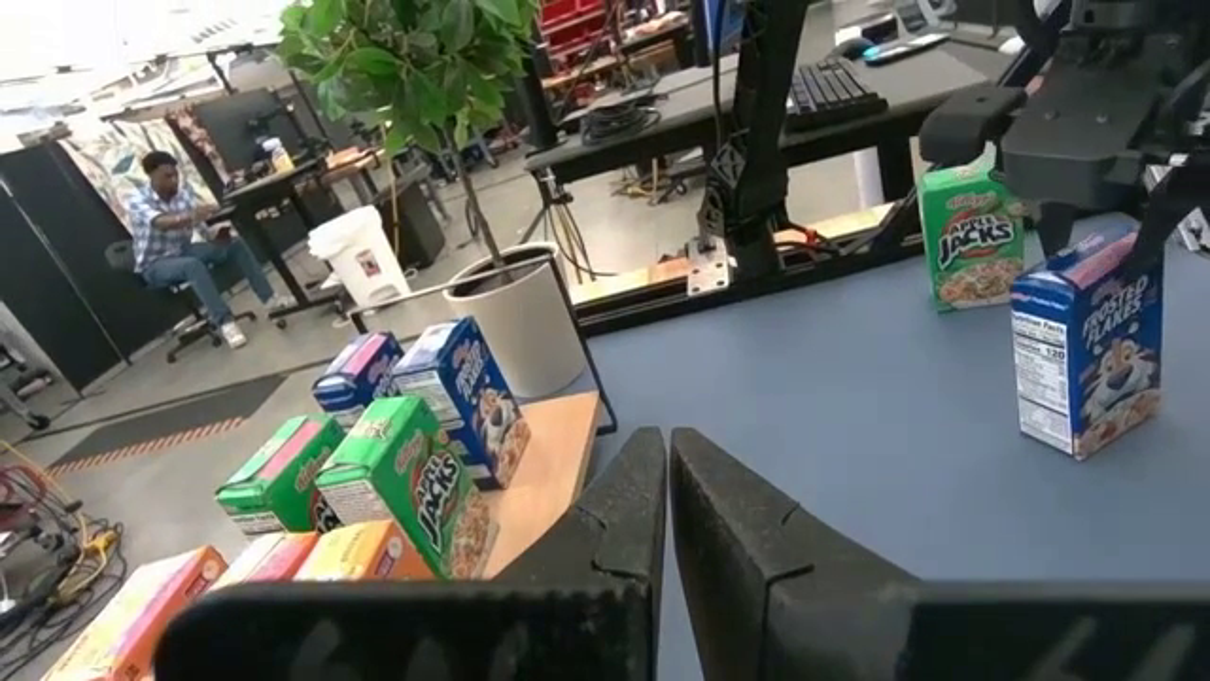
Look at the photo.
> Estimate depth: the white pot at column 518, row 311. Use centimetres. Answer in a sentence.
Measured from the camera, the white pot at column 518, row 311 is 60.5 centimetres away.
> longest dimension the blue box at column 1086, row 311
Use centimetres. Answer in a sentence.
Tip to tip, the blue box at column 1086, row 311 measures about 13.7 centimetres.
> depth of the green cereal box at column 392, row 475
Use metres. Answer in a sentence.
The estimated depth of the green cereal box at column 392, row 475 from the camera is 0.346 metres.
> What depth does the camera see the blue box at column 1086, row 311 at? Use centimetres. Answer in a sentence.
The blue box at column 1086, row 311 appears at a camera distance of 33.7 centimetres.
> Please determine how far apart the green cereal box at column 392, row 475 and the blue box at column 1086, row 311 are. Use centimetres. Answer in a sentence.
In the real scene, the green cereal box at column 392, row 475 and the blue box at column 1086, row 311 are separated by 39.9 centimetres, point to point.
